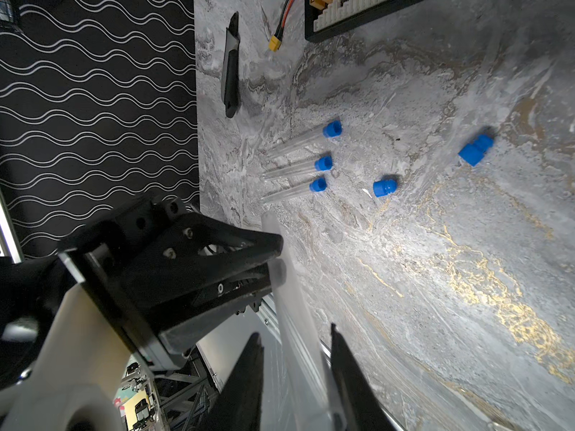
### Give the 3D distance separating the blue stopper at <324, 162> and the spot at pixel <399, 112>. Report lengths in cm. Answer in a sentence.
Between the blue stopper at <324, 162> and the spot at pixel <399, 112>, the distance is 10.1 centimeters.

### Is the blue stopper at <324, 162> more distant from the camera than 60 centimeters?
No

### What's the camera depth reading for the spot at pixel <437, 65>, in cm? Answer in a sentence.
The photo places the spot at pixel <437, 65> at a depth of 19.9 centimeters.

### Which is farther from the spot the photo was taken from, the spot at pixel <433, 49> or the spot at pixel <399, 112>? Answer in a sentence.
Ranking the spot at pixel <433, 49> and the spot at pixel <399, 112> by depth, the farther comes out as the spot at pixel <399, 112>.

